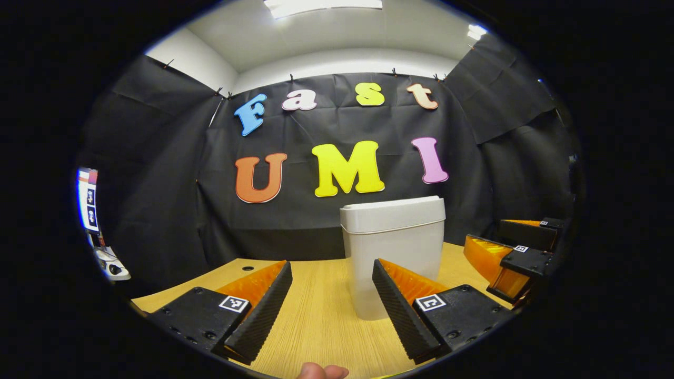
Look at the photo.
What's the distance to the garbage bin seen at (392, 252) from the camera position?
0.24 metres.

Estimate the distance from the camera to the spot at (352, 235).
0.25 metres.

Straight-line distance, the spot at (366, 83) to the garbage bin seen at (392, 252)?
1.13 metres.

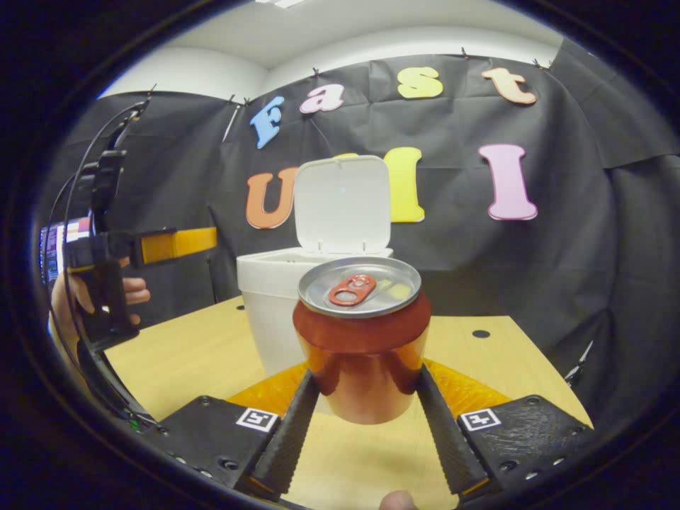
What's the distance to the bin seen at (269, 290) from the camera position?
0.27 metres.

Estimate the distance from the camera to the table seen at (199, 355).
0.46 metres.

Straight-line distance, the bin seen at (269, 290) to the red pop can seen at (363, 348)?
0.21 metres.

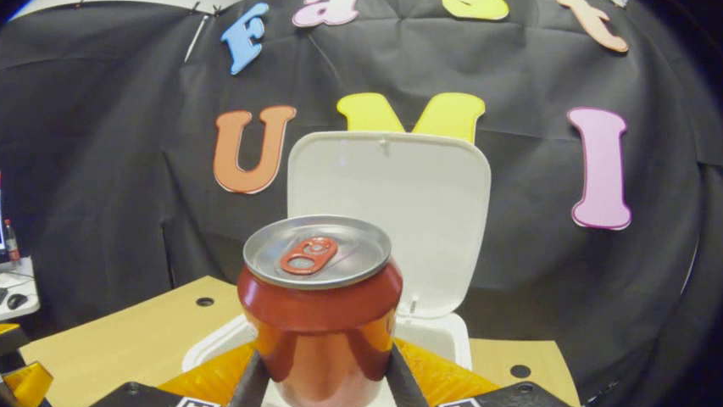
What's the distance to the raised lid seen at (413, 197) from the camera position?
0.25 metres.

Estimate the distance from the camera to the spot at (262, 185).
0.77 metres.

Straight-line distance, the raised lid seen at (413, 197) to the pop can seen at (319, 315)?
0.18 metres.

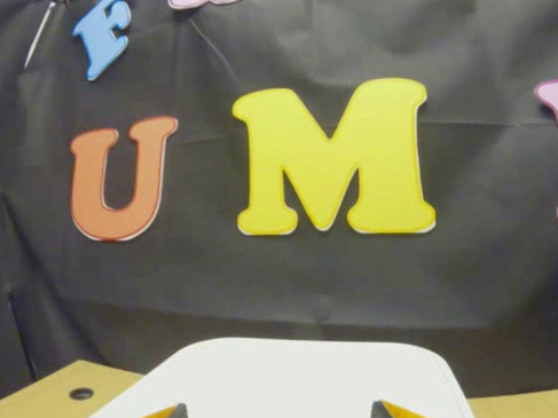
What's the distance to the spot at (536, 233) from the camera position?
0.50 metres.

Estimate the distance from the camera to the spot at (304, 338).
0.65 metres.

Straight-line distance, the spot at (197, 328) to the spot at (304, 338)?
0.23 metres.

